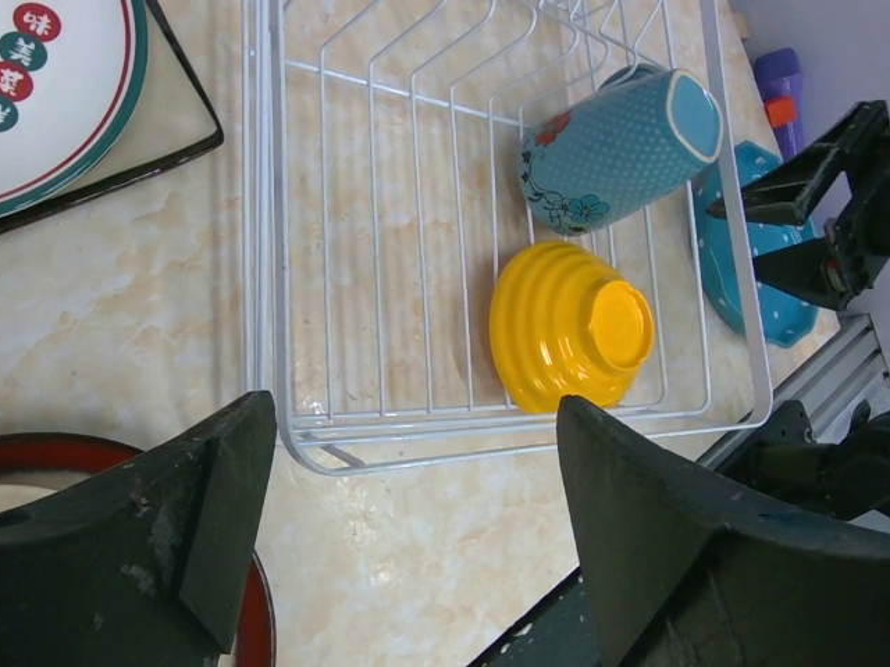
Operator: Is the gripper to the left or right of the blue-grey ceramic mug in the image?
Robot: left
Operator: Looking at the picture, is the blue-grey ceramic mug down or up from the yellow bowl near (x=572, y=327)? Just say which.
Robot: up
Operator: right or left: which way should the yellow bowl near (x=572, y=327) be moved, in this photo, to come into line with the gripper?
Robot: left
